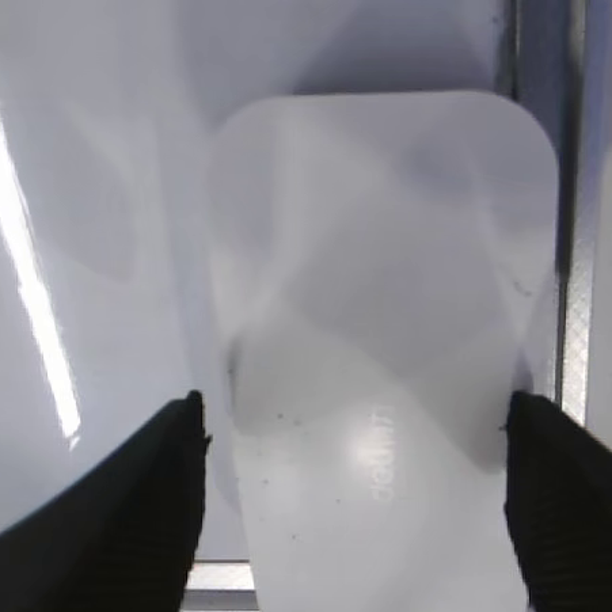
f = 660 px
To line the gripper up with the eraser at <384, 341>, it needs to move 0.6 centimetres to the right.
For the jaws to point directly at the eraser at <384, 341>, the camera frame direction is up.
